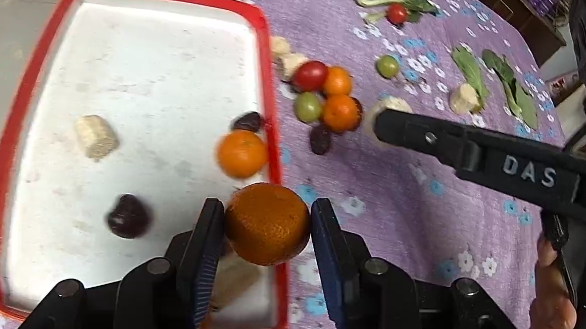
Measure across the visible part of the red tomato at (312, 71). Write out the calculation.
Physical span ≈ 3.2 cm
Endpoints: (300, 91), (320, 61)
Apparent span = sqrt((320 - 300)^2 + (91 - 61)^2) = 36 px
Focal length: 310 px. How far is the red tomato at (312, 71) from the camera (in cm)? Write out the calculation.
Distance = focal length * physical span / apparent span = 310 * 3.2 / 36 = 27.6 cm
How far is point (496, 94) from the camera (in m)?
0.433
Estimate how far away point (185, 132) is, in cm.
24.4
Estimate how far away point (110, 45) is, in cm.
25.8
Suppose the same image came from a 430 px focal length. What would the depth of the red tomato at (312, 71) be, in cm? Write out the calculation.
Distance = focal length * physical span / apparent span = 430 * 3.2 / 36 = 38.2 cm
